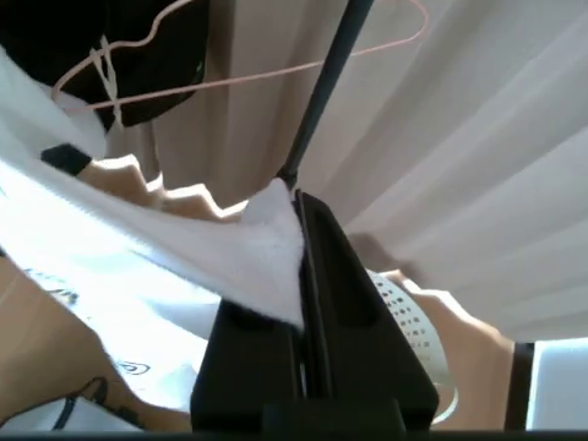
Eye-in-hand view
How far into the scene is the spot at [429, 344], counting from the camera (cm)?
Around 114.4 cm

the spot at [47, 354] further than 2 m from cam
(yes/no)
No

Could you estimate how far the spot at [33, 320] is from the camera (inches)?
Around 45.9 in

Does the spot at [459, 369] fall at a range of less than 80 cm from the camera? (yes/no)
No

